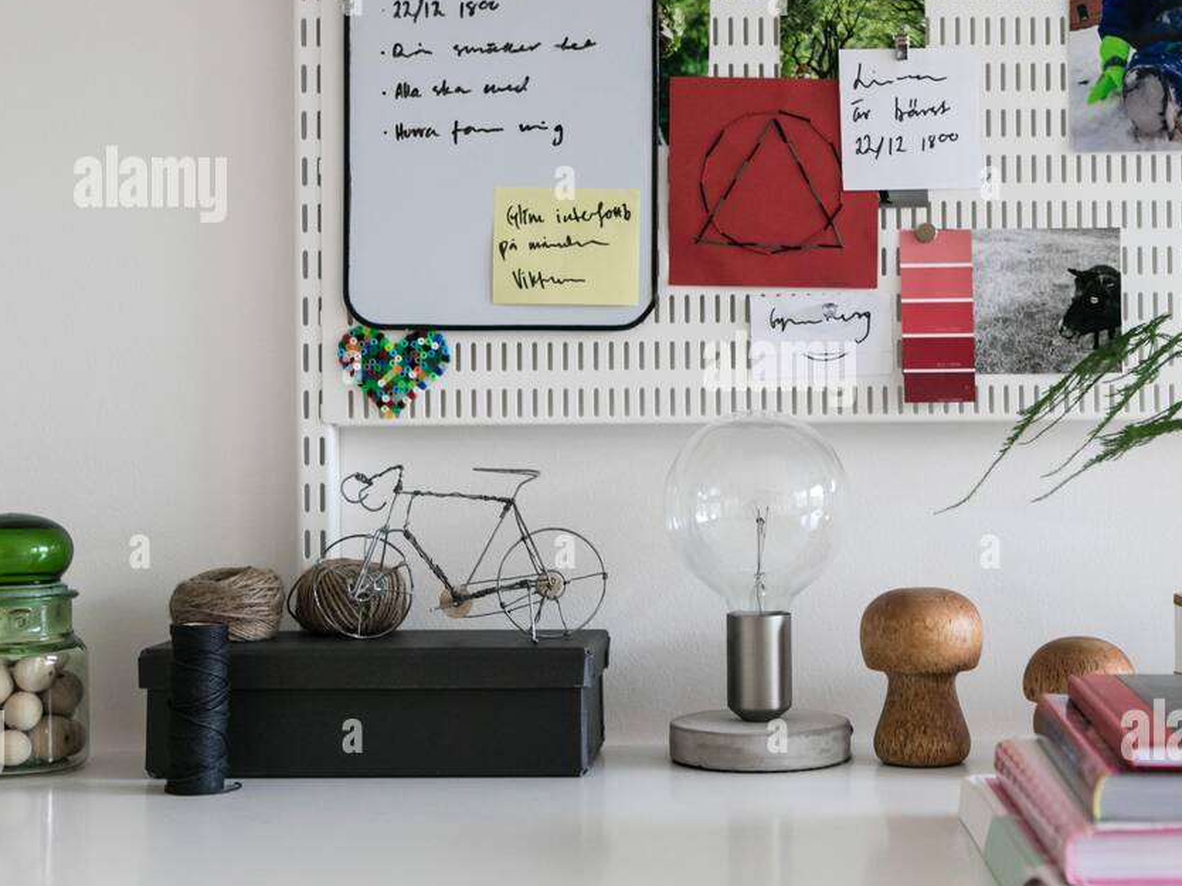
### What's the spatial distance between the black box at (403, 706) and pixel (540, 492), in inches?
Straight line: 6.8 in.

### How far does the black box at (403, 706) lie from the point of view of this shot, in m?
Somewhere near 1.137 m.

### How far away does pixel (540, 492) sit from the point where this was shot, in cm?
Estimated at 126.1 cm.

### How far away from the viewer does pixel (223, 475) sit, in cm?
That's 125.7 cm.

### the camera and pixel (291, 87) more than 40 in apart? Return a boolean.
true

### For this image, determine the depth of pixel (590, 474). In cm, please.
Close to 126.2 cm.

